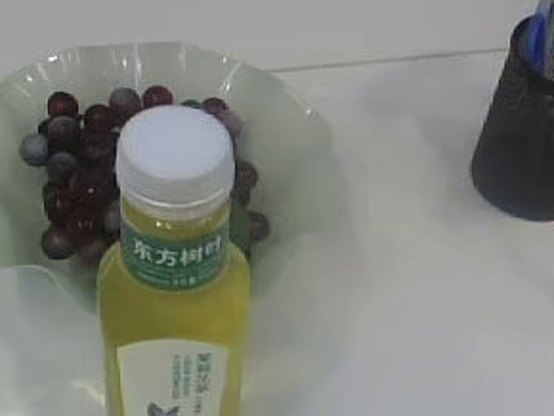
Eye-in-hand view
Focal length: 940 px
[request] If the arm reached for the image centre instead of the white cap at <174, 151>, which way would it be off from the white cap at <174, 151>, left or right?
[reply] right
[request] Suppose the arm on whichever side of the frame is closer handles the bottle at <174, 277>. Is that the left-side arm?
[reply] yes
